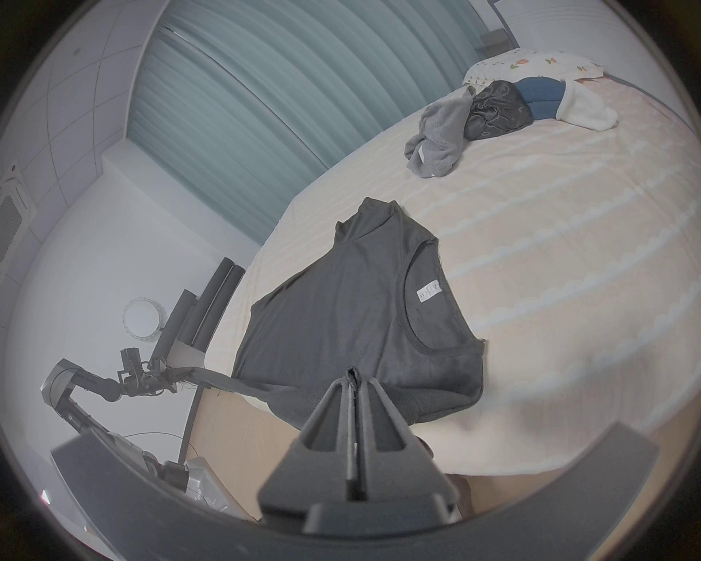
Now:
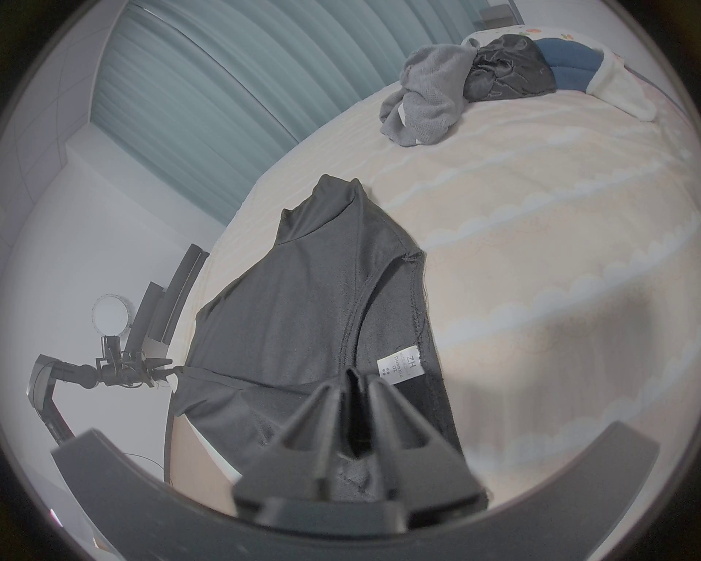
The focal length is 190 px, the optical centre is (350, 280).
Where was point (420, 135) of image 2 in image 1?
[434, 171]
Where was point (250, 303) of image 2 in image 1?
[318, 284]
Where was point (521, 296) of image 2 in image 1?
[486, 251]
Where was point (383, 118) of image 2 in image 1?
[408, 155]
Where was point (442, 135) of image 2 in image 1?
[448, 170]
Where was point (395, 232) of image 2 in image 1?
[421, 230]
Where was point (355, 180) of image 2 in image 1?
[393, 201]
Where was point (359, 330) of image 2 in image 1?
[405, 279]
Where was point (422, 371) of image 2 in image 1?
[440, 290]
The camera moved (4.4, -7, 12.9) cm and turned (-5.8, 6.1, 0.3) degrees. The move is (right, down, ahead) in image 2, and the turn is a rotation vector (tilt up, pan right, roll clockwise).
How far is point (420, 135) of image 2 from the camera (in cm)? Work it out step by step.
Match in image 1: (434, 171)
Lens distortion: too large to triangulate
Depth by eye ≈ 21.5 cm
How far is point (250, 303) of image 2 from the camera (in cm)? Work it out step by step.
Match in image 1: (318, 284)
Lens distortion: too large to triangulate
Depth by eye ≈ 28.5 cm
